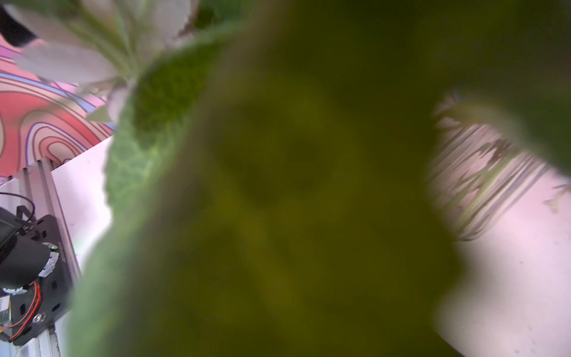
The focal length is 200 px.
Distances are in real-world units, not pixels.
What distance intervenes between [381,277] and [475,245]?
275 mm

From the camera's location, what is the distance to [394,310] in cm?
7.7

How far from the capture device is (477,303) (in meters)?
0.234

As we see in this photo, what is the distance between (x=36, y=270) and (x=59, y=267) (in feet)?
0.088

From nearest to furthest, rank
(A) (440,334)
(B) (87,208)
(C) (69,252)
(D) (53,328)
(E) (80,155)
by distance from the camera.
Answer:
1. (A) (440,334)
2. (D) (53,328)
3. (C) (69,252)
4. (B) (87,208)
5. (E) (80,155)

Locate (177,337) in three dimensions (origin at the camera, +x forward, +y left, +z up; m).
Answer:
(0.066, 0.032, -0.049)

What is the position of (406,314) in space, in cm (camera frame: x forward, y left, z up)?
(7.2, -4.8, -4.6)

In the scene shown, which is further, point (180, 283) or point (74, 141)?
point (74, 141)

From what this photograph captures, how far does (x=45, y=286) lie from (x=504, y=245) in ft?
2.138

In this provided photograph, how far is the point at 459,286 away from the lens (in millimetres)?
246

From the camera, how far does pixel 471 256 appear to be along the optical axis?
0.863ft

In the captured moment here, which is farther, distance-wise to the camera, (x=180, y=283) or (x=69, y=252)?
(x=69, y=252)

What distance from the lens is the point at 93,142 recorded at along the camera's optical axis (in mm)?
537

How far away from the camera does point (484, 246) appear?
26.8 cm

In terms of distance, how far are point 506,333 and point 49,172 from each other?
0.813 metres

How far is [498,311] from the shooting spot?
0.229m

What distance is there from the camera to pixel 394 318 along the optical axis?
78 mm
